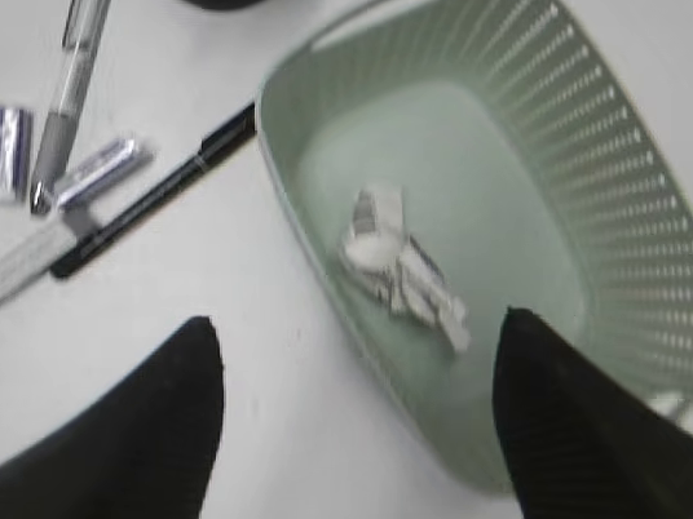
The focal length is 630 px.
The distance between the camera and the sage basket at (626, 164) comes out to twenty-nine centimetres.
The distance separating the spot at pixel (243, 154) and the waste paper at (400, 267) is roughly ten centimetres.
Seen from the camera, the waste paper at (400, 267) lies at a depth of thirty-two centimetres.
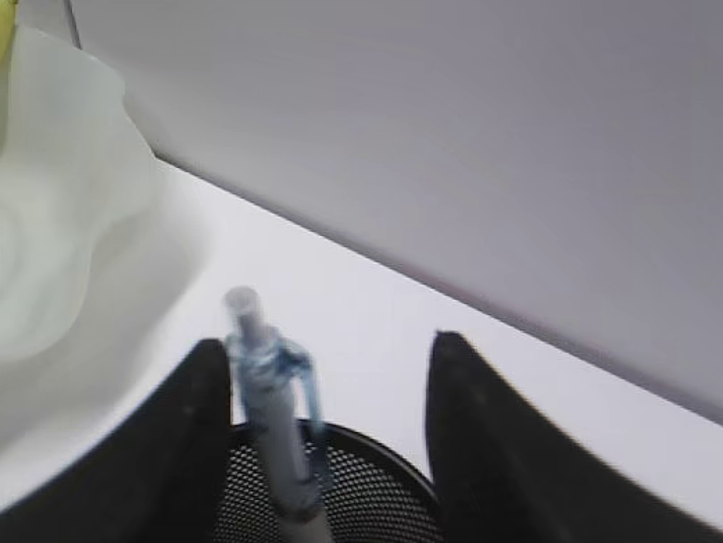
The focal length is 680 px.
The distance between the camera and the spot at pixel (673, 156) comes out to twenty-one centimetres.
The distance separating the spot at pixel (104, 60) and the spot at pixel (715, 295) is roughly twenty-seven centimetres.
Seen from the camera, the spot at pixel (437, 446) lies at a depth of eleven centimetres.
